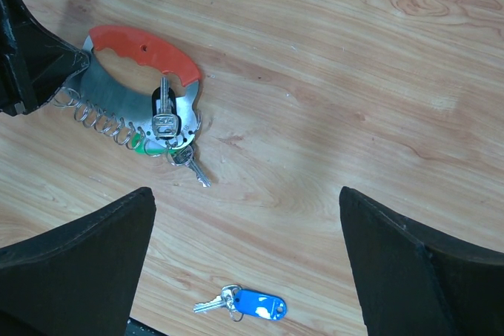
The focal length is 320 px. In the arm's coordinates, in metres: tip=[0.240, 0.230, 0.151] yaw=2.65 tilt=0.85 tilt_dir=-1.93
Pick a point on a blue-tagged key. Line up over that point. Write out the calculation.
Blue-tagged key: at (255, 304)
Going straight down, the gripper lands at: (266, 171)
Gap right in the picture ≈ -0.011 m
Gap up in the picture ≈ -0.122 m
Picture right, in the arm's axes = (cos(yaw), sin(yaw)) = (cos(2.65), sin(2.65)) = (-0.882, 0.472)
Picture up, in the arm's axes = (-sin(yaw), cos(yaw)) = (-0.472, -0.882)
Move = gap right * picture right + gap up * picture up = -0.011 * (-0.882, 0.472) + (-0.122) * (-0.472, -0.882) = (0.067, 0.102) m
Goal = tip + move = (0.240, 0.230) + (0.067, 0.102) = (0.307, 0.332) m
Length of the move = sqrt(0.067^2 + 0.102^2) = 0.122 m
Lined up to begin with (within 0.02 m)? 0.122 >= 0.02, so no
